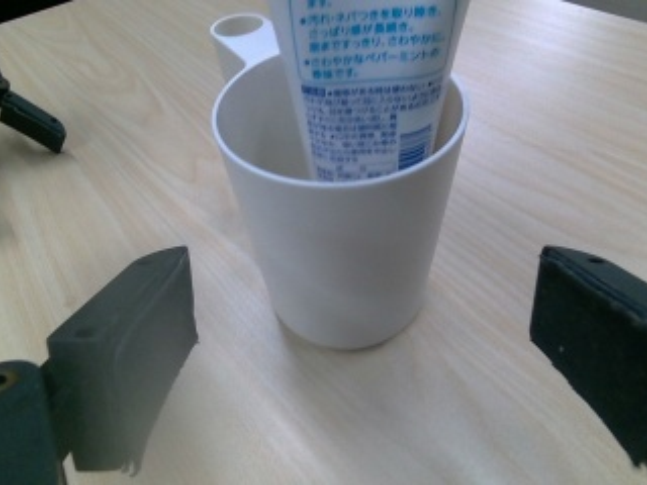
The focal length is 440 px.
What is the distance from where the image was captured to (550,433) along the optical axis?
6.21 inches

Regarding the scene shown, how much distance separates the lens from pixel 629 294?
73mm

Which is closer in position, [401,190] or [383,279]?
[401,190]

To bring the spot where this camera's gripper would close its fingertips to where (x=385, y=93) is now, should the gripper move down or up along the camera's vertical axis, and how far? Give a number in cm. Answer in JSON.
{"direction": "up", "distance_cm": 4.8}

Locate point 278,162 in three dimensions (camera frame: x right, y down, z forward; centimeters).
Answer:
(-1.8, -3.2, 17.7)

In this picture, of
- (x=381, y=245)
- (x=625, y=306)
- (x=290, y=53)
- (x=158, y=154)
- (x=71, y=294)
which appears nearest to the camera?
(x=625, y=306)

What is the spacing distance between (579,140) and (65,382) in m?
0.29

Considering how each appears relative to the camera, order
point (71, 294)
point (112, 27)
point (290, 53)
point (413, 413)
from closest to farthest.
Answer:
point (290, 53)
point (413, 413)
point (71, 294)
point (112, 27)

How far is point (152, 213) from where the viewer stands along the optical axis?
249 millimetres

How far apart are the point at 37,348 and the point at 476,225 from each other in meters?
0.22

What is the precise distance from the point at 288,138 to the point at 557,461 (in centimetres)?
15.3

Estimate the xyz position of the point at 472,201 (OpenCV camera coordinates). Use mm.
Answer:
(80, -22, 237)

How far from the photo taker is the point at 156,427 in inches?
6.67

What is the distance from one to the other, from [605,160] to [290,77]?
212 mm

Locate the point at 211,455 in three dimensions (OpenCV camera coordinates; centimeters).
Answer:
(-4.1, 7.9, 16.1)

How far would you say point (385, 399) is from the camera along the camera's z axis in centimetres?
17.0

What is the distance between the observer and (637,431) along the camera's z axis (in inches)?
2.73

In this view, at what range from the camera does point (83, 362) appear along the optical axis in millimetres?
63

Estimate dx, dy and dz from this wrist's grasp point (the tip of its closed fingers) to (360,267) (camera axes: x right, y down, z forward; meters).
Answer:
(0.004, 0.000, 0.031)

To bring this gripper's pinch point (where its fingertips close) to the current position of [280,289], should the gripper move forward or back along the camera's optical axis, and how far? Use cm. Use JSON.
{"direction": "forward", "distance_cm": 5.5}

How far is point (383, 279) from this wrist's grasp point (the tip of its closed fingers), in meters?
0.04

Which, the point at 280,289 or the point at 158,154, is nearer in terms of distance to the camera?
the point at 280,289

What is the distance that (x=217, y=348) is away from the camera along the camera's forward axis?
0.622 ft

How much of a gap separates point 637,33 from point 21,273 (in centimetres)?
45.9

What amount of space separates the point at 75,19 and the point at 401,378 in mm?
487

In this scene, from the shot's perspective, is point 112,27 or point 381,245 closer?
point 381,245

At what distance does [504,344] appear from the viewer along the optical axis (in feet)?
0.59
